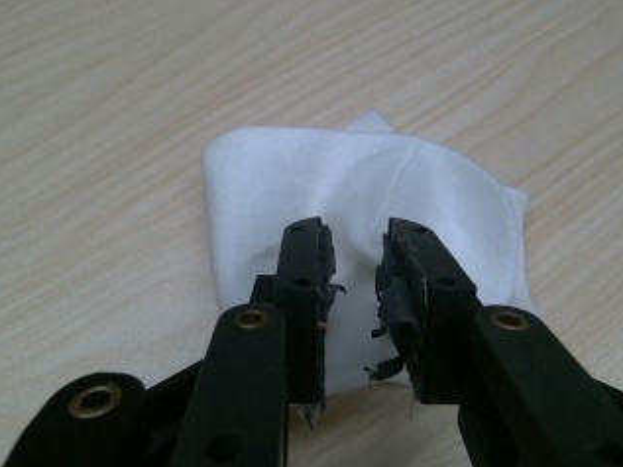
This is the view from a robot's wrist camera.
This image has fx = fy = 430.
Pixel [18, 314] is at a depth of 5.1 in.
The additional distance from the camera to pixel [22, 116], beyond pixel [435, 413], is 2.3 in.
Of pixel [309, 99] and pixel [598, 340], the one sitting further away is pixel [309, 99].
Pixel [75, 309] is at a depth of 5.1 in.
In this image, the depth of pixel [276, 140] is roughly 4.3 in.
